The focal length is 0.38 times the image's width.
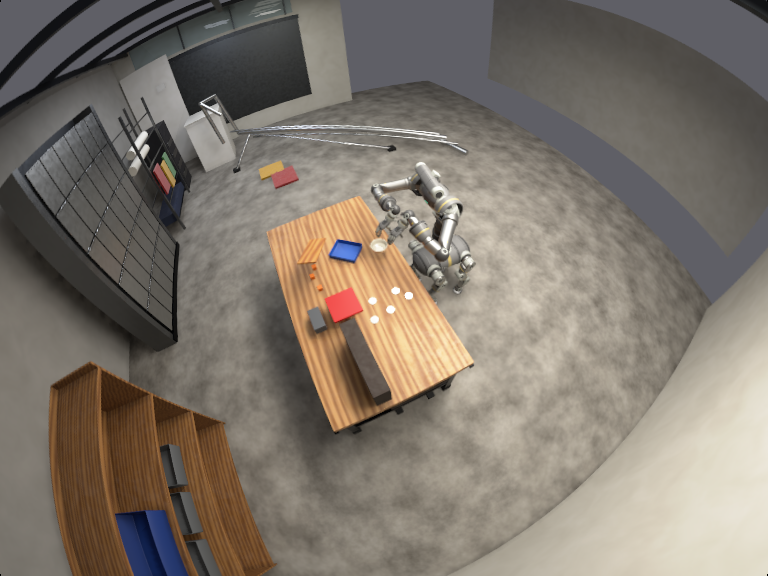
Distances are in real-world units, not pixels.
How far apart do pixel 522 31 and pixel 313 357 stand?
950.8 centimetres

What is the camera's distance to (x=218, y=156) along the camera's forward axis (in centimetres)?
474.7

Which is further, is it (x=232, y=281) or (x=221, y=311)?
(x=232, y=281)

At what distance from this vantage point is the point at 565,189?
383.3cm

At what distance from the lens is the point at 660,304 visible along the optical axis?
255.6 centimetres

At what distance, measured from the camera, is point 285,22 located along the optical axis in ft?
13.238

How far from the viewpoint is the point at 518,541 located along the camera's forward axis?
142.6 cm

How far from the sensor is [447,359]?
1728 millimetres

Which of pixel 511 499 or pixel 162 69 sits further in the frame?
pixel 162 69

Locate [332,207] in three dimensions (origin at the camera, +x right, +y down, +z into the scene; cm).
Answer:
(-48.3, -75.4, 260.5)

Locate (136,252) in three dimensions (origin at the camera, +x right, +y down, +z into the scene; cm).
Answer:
(-276.3, -39.6, 237.3)

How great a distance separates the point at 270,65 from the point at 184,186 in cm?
329.7

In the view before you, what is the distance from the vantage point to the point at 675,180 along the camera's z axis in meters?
3.669

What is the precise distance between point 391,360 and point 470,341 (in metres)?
1.118

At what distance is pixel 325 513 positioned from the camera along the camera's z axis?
177.9cm

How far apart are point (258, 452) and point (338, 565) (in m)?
1.196

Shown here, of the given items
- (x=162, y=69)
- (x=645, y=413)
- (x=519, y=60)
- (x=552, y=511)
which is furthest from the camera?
(x=519, y=60)

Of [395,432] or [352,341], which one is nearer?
[352,341]

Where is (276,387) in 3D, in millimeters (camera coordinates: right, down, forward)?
(-987, 913, 2418)

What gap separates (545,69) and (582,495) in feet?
29.724

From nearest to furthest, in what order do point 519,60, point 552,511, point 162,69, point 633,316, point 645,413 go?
1. point 552,511
2. point 645,413
3. point 633,316
4. point 162,69
5. point 519,60

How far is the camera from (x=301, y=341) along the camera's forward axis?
1.855 m

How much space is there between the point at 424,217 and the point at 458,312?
4.548 feet
